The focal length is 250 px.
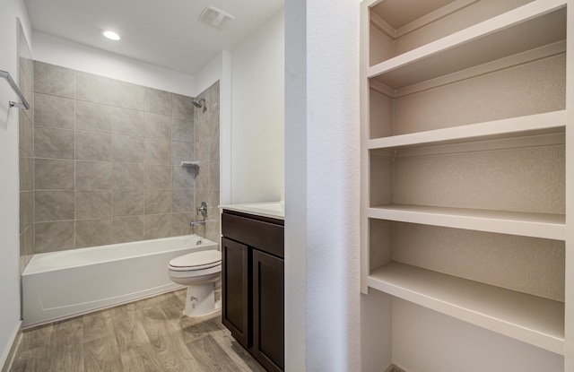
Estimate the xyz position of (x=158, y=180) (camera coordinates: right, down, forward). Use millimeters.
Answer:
(-1589, -66, 3049)

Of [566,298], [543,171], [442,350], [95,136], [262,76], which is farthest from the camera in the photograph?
[95,136]

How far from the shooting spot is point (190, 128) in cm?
330

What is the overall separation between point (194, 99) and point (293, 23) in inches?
109

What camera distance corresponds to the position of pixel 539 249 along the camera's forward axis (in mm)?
901

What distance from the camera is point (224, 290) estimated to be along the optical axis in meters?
1.71

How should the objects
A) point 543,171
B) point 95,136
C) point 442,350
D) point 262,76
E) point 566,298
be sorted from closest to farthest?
point 566,298 < point 543,171 < point 442,350 < point 262,76 < point 95,136

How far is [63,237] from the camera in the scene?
2.49 m

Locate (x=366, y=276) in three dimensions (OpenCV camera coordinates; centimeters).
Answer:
(35, 39, 108)

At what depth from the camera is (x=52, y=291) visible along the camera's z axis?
201 centimetres

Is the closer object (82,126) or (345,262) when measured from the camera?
(345,262)

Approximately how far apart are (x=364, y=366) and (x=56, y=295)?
7.94ft

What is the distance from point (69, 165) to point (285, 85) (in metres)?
2.74

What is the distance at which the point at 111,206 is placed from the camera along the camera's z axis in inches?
108

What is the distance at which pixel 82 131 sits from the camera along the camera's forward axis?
2588 mm

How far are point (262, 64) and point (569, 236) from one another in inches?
87.5

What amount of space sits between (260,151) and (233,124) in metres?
0.62

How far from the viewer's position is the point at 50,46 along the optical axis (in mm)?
2404

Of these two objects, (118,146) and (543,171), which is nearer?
(543,171)

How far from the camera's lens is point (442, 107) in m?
1.15

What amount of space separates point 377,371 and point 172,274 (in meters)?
1.57

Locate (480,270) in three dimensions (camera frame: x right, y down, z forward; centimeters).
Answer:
(82, 36, 104)

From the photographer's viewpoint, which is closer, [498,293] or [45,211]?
[498,293]
